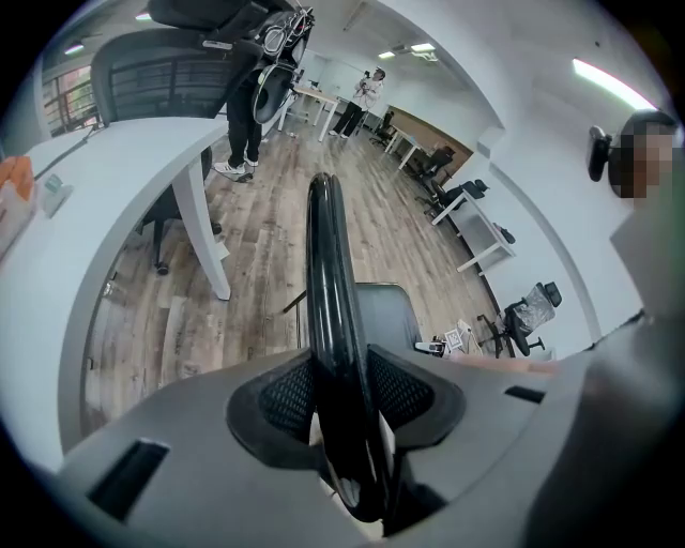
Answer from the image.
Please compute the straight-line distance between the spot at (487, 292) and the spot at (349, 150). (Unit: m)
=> 3.69 m.
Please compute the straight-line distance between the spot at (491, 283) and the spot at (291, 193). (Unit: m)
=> 3.38 m.
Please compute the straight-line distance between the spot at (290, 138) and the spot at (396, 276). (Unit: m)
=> 2.52 m.
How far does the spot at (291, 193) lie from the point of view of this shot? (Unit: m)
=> 1.35 m.
